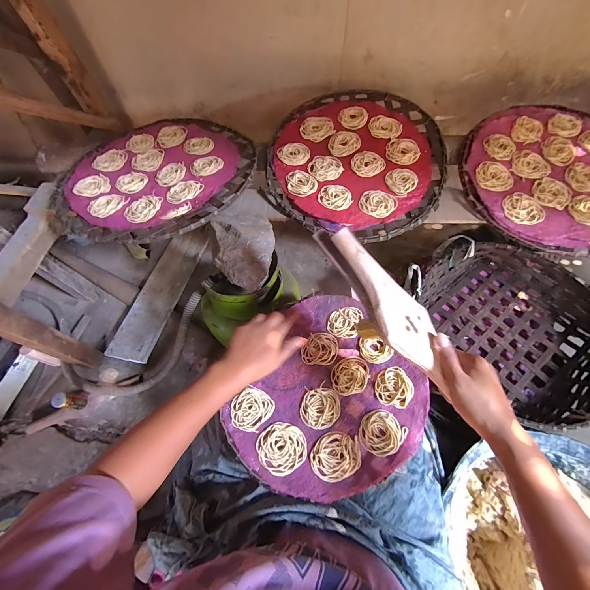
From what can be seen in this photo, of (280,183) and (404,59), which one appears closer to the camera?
(280,183)

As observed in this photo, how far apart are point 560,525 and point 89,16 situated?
4.382ft

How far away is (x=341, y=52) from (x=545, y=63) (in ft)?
1.691

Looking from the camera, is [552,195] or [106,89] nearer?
[552,195]

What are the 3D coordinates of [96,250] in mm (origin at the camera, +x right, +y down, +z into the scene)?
(-768, -172, 1077)

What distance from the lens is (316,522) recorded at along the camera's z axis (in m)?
0.398

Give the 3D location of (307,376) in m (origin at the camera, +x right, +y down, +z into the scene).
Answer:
(0.023, 0.149, 0.504)

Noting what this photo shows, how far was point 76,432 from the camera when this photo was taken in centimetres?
74.9

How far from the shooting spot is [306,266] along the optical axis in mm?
959

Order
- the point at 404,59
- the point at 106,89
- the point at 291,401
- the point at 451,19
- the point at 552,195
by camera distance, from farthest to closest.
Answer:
the point at 106,89 > the point at 404,59 > the point at 451,19 > the point at 552,195 > the point at 291,401

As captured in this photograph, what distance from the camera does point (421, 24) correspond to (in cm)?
66.4

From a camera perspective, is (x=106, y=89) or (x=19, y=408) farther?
(x=106, y=89)

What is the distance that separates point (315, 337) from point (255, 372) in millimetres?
152

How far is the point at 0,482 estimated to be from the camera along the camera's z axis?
2.345ft

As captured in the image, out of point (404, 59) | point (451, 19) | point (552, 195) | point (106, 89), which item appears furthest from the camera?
point (106, 89)

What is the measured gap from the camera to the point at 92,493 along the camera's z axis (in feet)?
0.912

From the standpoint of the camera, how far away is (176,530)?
0.428 metres

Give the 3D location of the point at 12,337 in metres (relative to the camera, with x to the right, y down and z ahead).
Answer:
(-0.586, 0.088, 0.576)

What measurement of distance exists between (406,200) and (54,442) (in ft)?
3.528

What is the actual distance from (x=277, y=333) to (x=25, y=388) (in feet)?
2.792

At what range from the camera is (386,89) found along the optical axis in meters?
0.785

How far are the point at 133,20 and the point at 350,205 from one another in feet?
2.548

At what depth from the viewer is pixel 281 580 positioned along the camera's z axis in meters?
0.265
